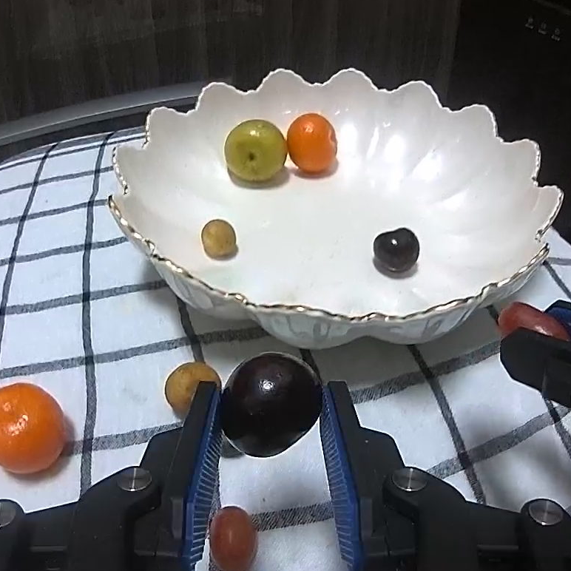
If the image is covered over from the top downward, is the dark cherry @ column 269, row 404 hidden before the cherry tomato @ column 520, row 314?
No.
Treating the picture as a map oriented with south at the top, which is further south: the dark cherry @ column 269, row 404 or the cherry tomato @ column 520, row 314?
The cherry tomato.
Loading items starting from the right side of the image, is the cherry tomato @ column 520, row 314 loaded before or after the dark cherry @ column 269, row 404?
Before.
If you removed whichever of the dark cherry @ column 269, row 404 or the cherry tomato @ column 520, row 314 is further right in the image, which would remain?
The dark cherry.
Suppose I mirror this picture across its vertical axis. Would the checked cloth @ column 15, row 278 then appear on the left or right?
Right.
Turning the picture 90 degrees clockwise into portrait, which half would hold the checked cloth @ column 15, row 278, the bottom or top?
Top.
